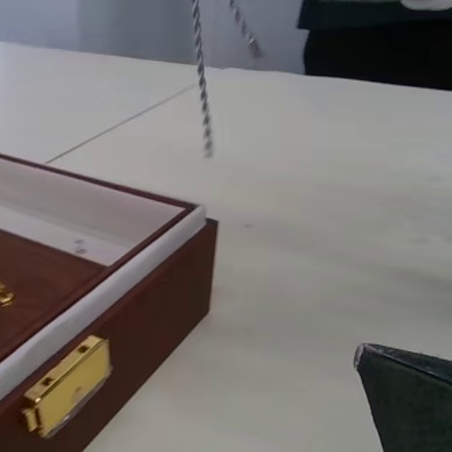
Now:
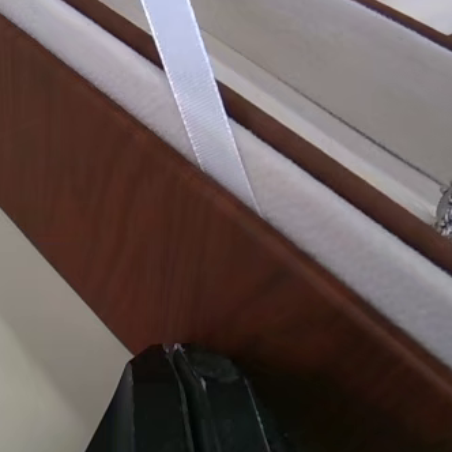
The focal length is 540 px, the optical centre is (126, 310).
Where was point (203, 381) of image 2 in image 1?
on the gripper
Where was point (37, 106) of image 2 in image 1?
out of view
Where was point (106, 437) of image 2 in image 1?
on the gripper
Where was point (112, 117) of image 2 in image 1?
out of view
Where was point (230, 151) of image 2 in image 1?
out of view
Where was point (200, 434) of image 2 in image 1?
on the gripper
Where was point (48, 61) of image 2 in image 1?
out of view
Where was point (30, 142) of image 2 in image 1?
out of view
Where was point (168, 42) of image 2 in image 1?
out of view
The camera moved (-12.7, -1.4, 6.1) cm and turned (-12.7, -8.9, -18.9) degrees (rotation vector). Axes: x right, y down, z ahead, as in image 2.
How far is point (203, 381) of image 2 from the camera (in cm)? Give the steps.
In image 1: it moves with the camera, so can't triangulate
Depth by eye ≈ 7.4 cm
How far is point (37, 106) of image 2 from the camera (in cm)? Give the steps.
In image 1: out of view, so can't triangulate
Depth by eye ≈ 10.8 cm
